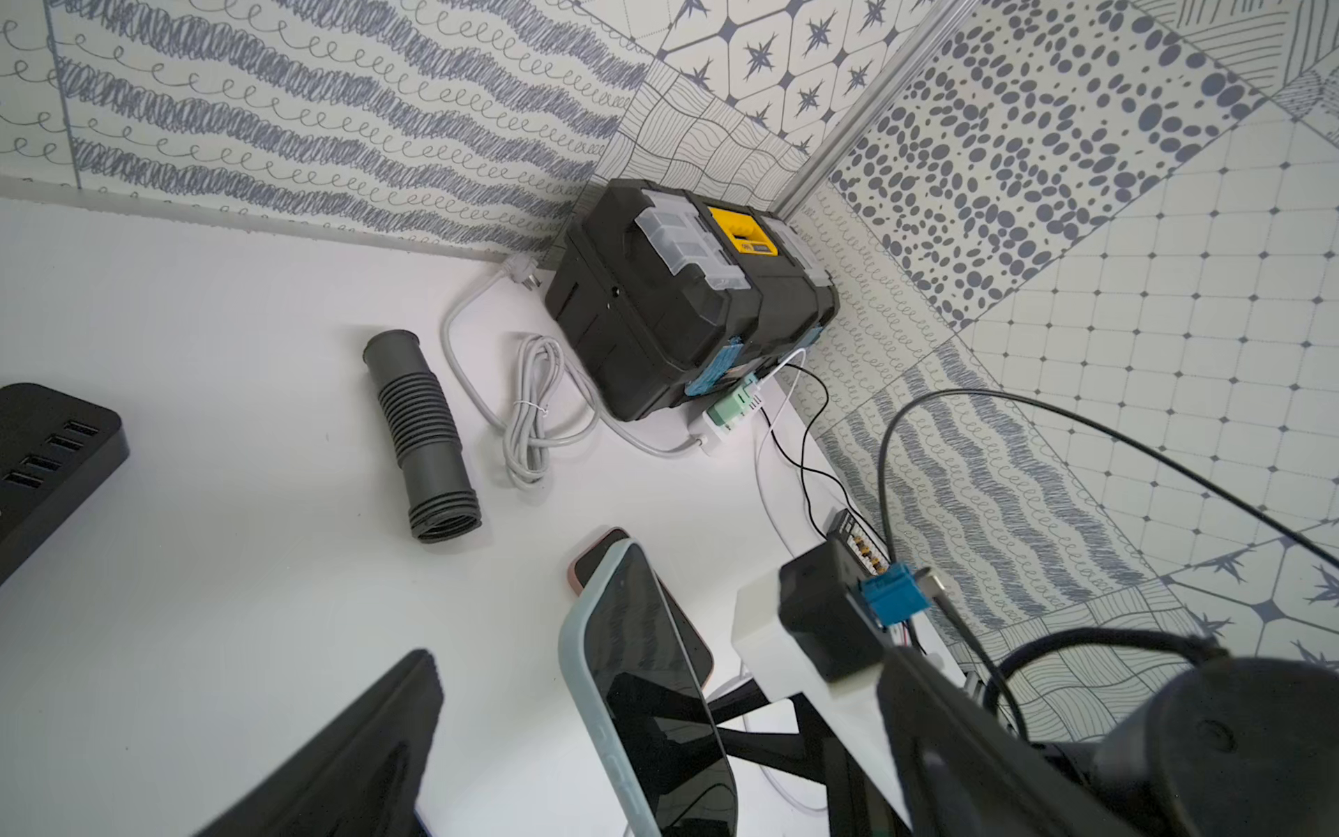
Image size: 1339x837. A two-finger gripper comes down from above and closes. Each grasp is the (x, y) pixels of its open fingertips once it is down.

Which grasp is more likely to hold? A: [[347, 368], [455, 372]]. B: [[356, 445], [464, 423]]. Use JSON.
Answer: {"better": "B", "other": "off_balance"}

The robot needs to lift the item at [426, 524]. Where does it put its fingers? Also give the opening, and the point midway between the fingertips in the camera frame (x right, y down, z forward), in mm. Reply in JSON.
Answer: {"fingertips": [[360, 450], [473, 442]], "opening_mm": 84, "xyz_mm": [-192, 28, 375]}

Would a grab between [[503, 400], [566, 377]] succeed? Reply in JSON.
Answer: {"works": false, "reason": "blocked"}

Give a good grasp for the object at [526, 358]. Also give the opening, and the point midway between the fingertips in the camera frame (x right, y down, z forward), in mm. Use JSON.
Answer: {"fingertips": [[503, 390], [573, 453]], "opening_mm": 90, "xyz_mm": [-122, 13, 468]}

